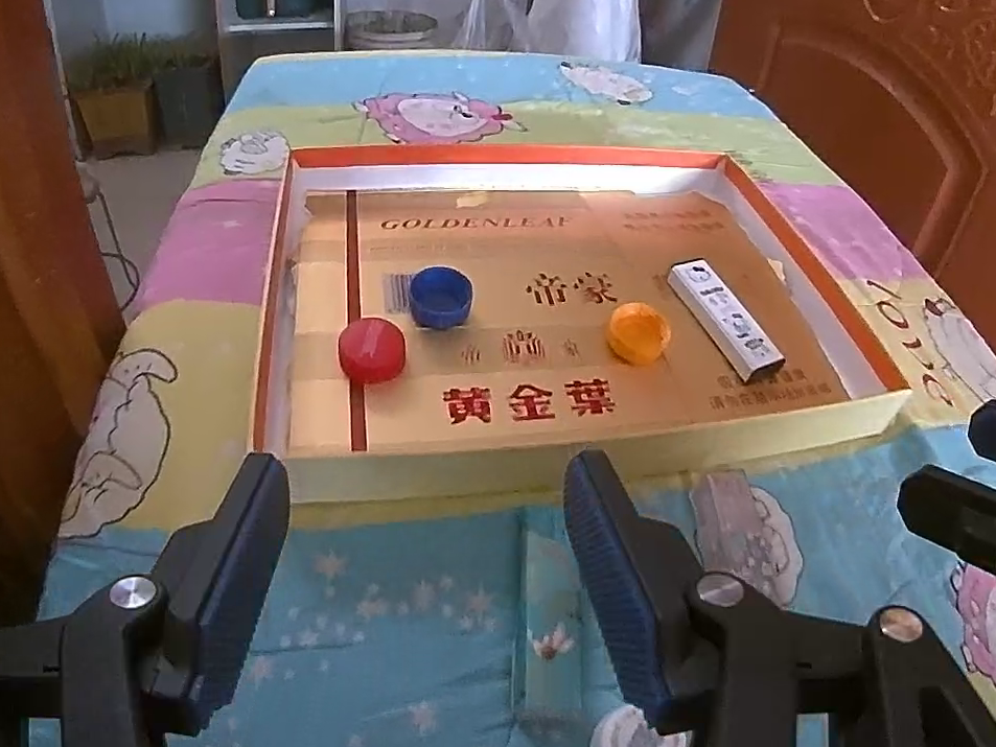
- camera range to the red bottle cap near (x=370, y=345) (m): 0.278
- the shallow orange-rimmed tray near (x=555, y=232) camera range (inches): 14.7
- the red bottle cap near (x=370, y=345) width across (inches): 1.2
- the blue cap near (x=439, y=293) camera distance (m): 0.308
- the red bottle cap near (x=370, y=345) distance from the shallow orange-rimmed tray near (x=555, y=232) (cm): 15.0
